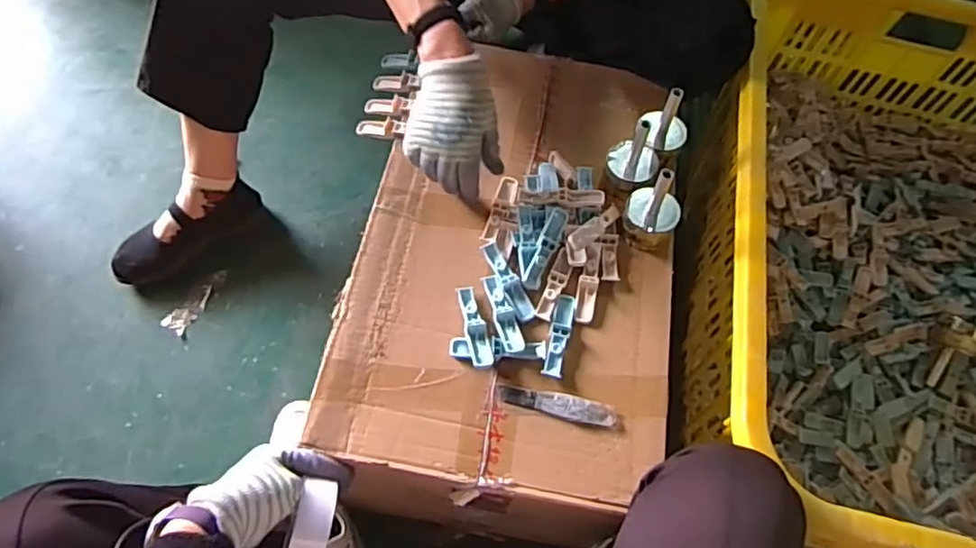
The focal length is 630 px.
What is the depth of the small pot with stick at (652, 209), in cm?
69.0
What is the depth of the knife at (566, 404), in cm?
63.1
